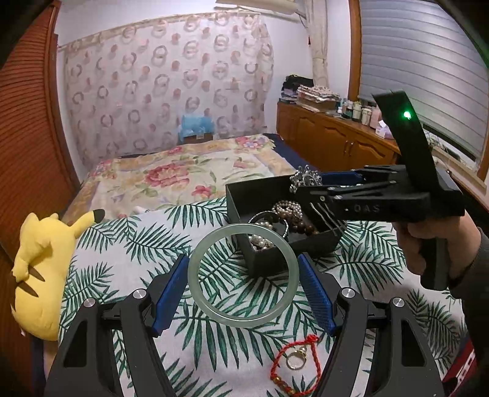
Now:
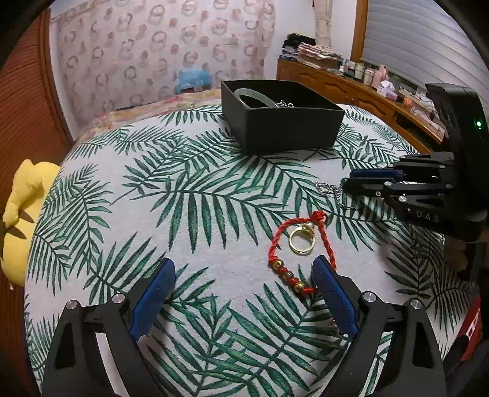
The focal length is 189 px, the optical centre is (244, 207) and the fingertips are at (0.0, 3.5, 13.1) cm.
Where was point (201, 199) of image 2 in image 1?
[217, 327]
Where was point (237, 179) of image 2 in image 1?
[245, 307]
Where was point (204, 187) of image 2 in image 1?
[218, 315]
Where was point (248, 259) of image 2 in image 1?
[256, 376]
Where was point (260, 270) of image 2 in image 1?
[264, 382]
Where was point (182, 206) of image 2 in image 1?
[201, 333]
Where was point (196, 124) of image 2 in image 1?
[203, 230]
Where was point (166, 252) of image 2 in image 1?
[193, 370]
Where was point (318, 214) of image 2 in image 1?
[312, 338]
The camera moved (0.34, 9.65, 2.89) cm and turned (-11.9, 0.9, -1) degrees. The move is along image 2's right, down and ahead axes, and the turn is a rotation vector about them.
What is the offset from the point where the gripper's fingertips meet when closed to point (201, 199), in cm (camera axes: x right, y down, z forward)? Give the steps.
In image 1: (217, 327)
Lens distortion: too large to triangulate
Estimated depth ≈ 16.2 cm
Right of the camera = (x − centre x) × depth / focal length = (201 − 244) × 16.2 / 189 = -3.7 cm
Down from the camera = (y − centre y) × depth / focal length = (199 − 207) × 16.2 / 189 = -0.7 cm
From the fingertips = (right, down, depth) − fingertips = (-3.7, -0.7, 16.2) − (0.0, 3.5, 13.1) = (-3.7, -4.2, 3.1) cm
If I closed now, would that point be between the fingertips? no
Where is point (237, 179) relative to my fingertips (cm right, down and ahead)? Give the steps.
In image 1: (245, 307)
Lens distortion: too large to triangulate
Estimated depth ≈ 17.9 cm
Right of the camera = (x − centre x) × depth / focal length = (237 − 244) × 17.9 / 189 = -0.7 cm
Down from the camera = (y − centre y) × depth / focal length = (179 − 207) × 17.9 / 189 = -2.7 cm
From the fingertips = (right, down, depth) − fingertips = (-0.7, -2.7, 17.9) − (0.0, 3.5, 13.1) = (-0.7, -6.2, 4.8) cm
If I closed now, would that point be between the fingertips? no
